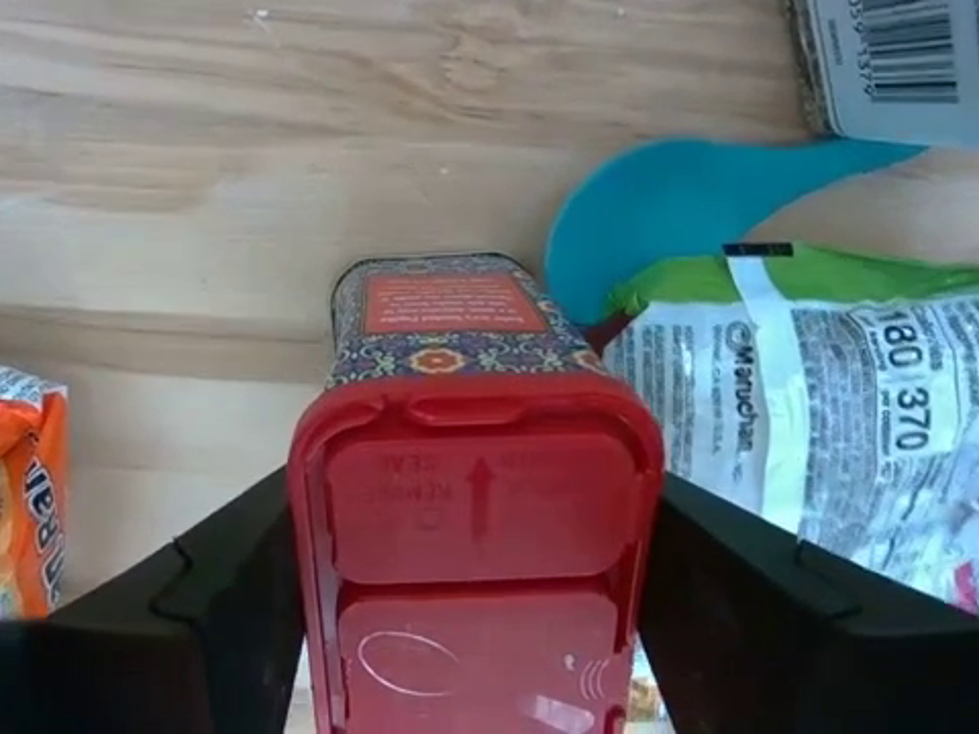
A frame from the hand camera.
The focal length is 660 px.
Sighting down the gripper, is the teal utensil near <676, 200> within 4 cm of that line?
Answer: no
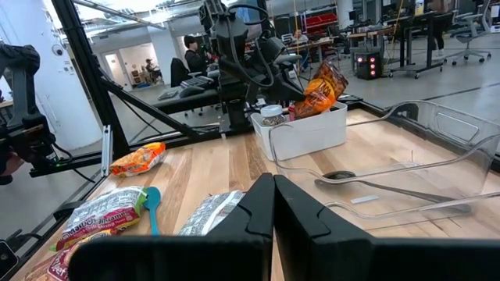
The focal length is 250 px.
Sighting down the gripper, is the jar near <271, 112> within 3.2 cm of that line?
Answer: no
